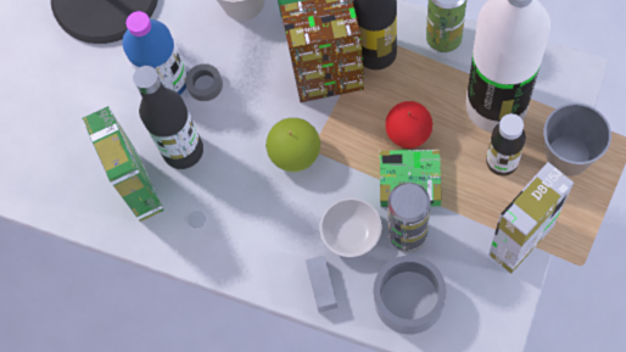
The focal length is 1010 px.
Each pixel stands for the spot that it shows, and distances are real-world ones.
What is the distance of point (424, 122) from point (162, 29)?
1.232ft

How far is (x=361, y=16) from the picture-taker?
1.332 m

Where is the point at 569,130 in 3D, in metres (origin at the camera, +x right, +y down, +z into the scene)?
(0.356, -0.062, 1.385)

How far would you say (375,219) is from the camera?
1.357m

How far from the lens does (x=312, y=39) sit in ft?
4.255

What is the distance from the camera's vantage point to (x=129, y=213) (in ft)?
4.624

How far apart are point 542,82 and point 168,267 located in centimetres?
58.9

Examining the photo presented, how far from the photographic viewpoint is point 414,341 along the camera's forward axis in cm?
131.4

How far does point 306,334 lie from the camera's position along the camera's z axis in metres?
1.948

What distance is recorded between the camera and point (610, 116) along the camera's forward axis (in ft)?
6.761

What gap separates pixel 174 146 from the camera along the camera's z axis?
4.437 ft

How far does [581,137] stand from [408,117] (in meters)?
0.246

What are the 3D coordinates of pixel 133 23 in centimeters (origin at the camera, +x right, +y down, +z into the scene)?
(-23.5, -19.9, 131.9)

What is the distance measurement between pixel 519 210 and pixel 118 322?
1.043 metres
